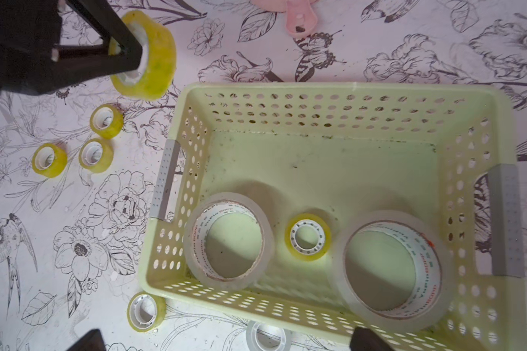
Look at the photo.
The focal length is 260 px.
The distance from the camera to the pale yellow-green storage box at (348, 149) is 31.1 cm.
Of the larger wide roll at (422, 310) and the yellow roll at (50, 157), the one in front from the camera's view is the larger wide roll.
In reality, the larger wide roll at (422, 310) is 9.8 cm wide.
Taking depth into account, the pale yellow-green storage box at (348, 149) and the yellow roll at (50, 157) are 44.8 cm apart.
